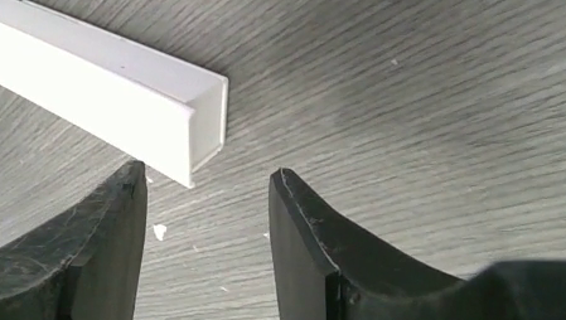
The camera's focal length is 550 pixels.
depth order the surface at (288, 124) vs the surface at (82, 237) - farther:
surface at (288, 124)
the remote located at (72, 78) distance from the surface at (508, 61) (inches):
5.2
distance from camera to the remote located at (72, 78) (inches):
7.0
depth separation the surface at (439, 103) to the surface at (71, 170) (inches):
4.4
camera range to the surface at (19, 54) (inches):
7.4
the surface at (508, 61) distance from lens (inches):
5.1
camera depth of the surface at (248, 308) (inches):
9.1
